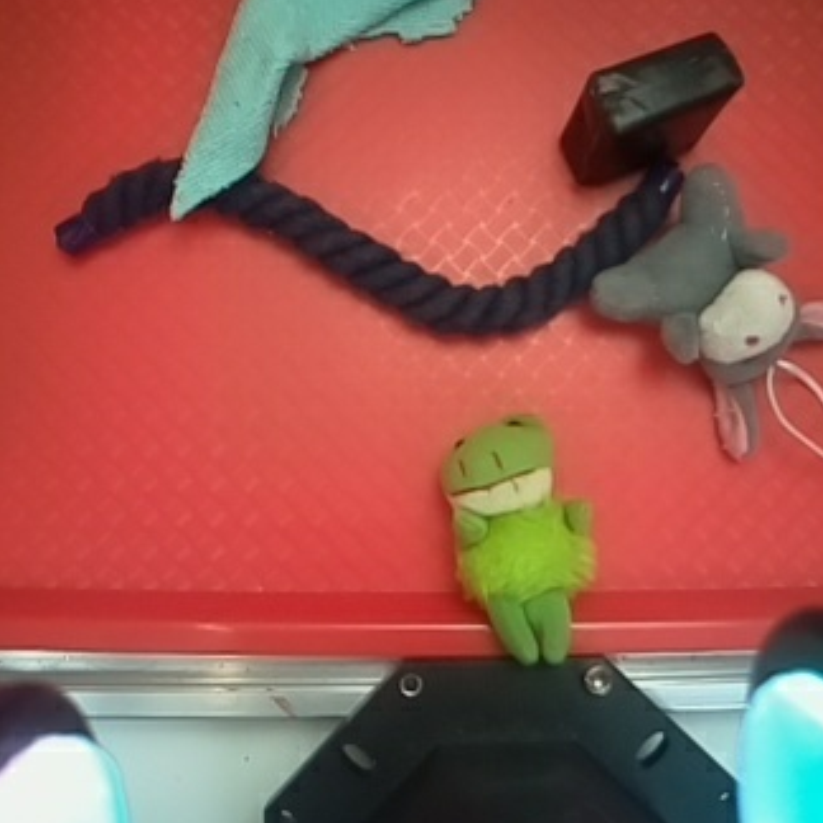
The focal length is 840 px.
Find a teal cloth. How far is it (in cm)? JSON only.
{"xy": [308, 31], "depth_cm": 28.8}
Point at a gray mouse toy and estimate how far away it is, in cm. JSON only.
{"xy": [717, 293], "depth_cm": 26.5}
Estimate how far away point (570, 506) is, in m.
0.261
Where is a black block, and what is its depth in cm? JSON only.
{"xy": [649, 110], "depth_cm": 25.6}
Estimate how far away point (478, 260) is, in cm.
29.4
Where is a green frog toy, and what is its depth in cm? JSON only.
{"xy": [514, 529], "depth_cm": 25.5}
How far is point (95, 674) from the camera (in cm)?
28.0
